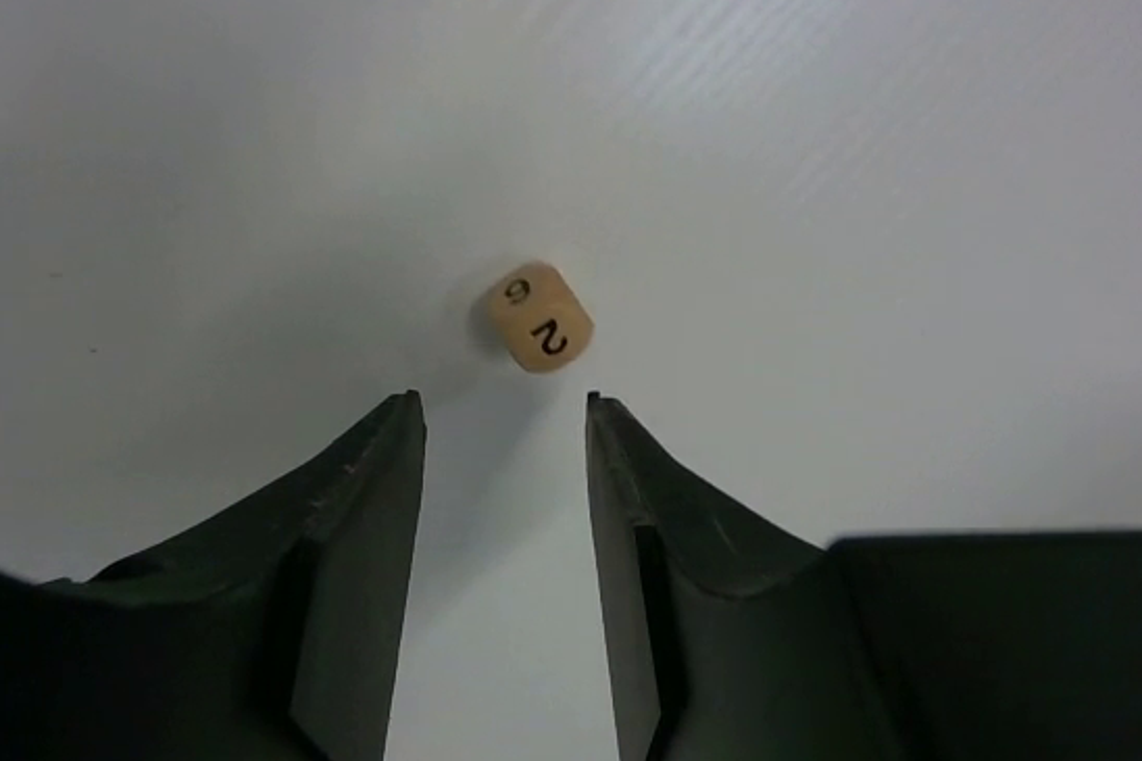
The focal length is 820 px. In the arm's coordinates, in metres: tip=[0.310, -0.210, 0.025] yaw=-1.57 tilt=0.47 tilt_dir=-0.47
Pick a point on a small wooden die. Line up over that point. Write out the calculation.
Small wooden die: pixel (536, 311)
Going straight down, the gripper lands at: (481, 360)
Error right in the picture ≈ 0.008 m
Error up in the picture ≈ 0.017 m
Picture right, in the arm's axes = (cos(yaw), sin(yaw)) = (cos(-1.57), sin(-1.57)) = (0.001, -1.000)
Picture up, in the arm's axes = (-sin(yaw), cos(yaw)) = (1.000, 0.001)
Move = error right × picture right + error up × picture up = 0.008 × (0.001, -1.000) + 0.017 × (1.000, 0.001) = (0.017, -0.008) m
Target = tip + move = (0.310, -0.210) + (0.017, -0.008) = (0.327, -0.218) m
Distance to move = √(0.017² + (-0.008)²) = 0.019 m
Lined up before the move (within 0.02 m)? 0.019 < 0.02, so yes
